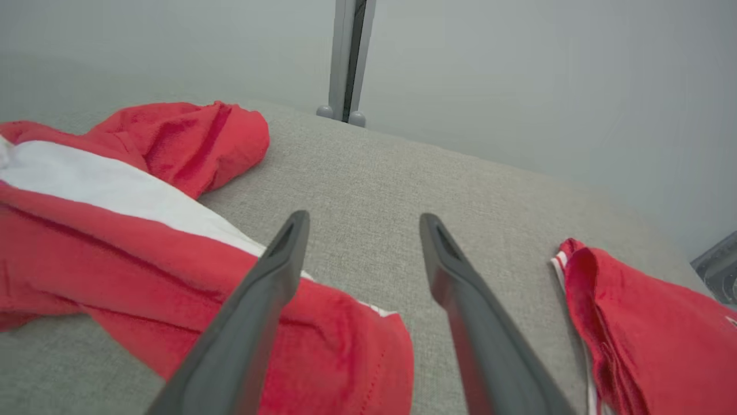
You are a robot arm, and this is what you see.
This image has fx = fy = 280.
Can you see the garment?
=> Yes
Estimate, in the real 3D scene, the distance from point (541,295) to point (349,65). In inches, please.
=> 21.9 in
